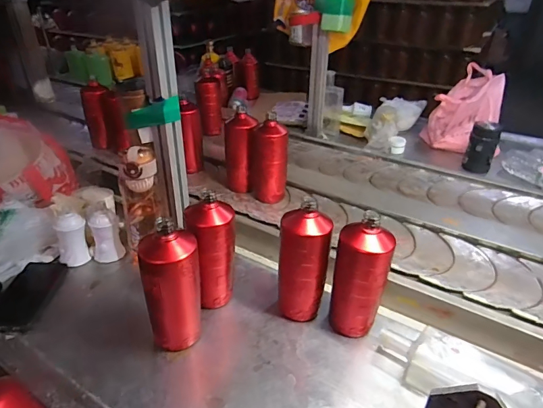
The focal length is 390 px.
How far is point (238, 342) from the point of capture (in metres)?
0.63

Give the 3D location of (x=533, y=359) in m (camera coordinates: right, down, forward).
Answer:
(0.426, 0.252, 0.637)

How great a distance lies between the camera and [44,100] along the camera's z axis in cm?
158.5

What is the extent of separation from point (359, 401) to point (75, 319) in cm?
46.9

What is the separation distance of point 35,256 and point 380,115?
3.439 feet

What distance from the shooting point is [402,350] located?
594 millimetres

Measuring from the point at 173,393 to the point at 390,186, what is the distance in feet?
2.42

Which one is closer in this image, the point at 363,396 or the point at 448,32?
the point at 363,396

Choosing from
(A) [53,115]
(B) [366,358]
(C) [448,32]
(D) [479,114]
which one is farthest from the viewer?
(C) [448,32]

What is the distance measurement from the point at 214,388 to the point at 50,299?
14.18 inches

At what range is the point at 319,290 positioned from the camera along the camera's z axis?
0.65m

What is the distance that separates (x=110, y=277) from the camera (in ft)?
2.44

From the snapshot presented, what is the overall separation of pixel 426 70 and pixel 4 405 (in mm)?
2120

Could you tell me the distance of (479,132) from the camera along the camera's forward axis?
1.11 m

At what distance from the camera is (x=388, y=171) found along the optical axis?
1123 mm

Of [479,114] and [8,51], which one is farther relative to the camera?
[8,51]

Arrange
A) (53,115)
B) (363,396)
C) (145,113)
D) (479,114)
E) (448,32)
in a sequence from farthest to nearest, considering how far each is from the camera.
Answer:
1. (448,32)
2. (53,115)
3. (479,114)
4. (145,113)
5. (363,396)

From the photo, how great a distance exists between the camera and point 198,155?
3.525ft

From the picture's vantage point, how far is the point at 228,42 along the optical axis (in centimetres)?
242.6

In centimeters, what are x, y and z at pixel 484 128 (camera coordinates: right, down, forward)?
(60.3, -21.4, 111.1)

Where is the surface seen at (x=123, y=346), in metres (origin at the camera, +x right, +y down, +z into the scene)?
(-0.229, 0.221, 0.601)

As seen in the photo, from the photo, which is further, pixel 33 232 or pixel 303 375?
pixel 33 232

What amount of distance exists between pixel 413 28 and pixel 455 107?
2.925ft
